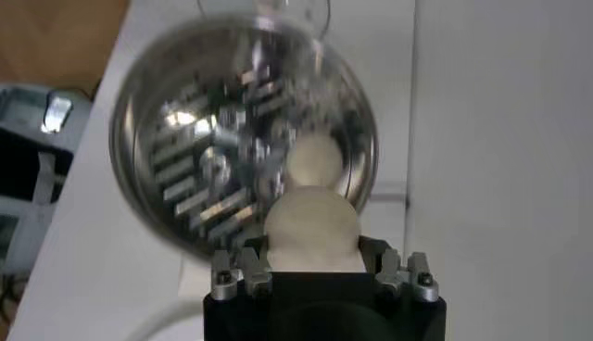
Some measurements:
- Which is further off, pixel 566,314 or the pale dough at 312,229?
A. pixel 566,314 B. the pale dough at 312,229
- A.
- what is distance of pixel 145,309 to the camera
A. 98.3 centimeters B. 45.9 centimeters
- B.
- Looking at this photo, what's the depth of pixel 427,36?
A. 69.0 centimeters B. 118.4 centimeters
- A.
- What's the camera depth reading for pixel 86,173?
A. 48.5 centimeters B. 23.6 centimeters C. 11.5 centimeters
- A.
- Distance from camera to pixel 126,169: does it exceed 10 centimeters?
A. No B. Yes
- B.
